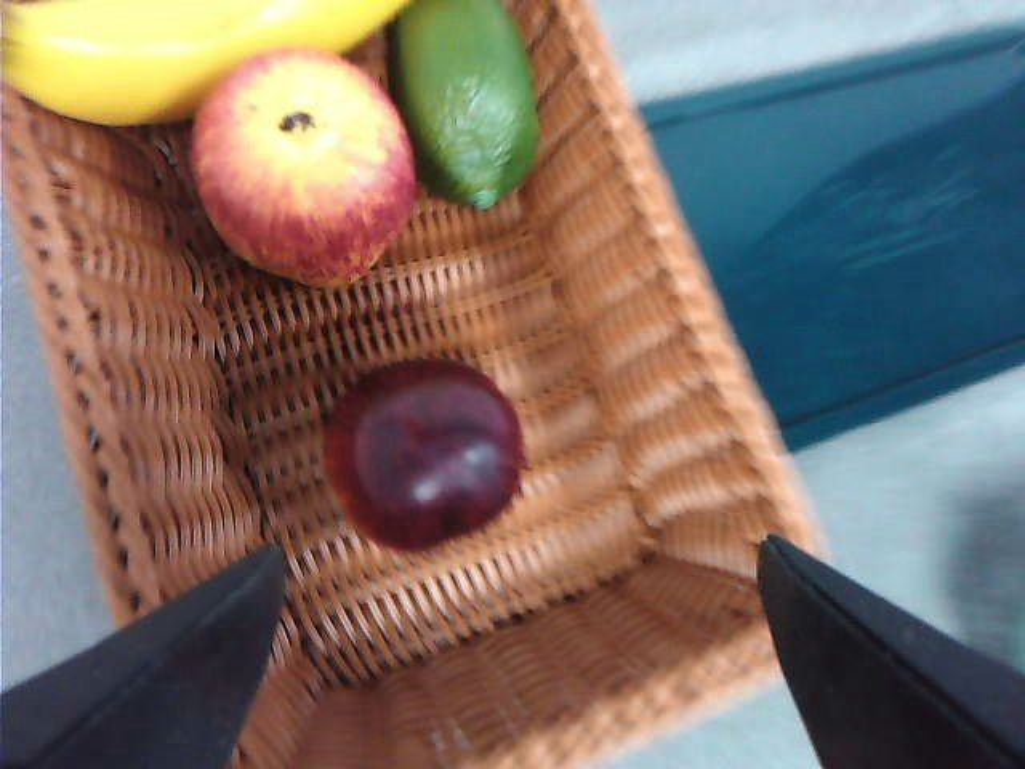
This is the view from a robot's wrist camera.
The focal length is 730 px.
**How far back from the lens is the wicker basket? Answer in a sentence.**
The camera is 26.4 cm from the wicker basket.

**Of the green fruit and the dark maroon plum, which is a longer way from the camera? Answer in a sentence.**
That's the green fruit.

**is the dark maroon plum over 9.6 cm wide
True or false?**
False.

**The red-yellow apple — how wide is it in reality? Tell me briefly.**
Roughly 6.7 cm.

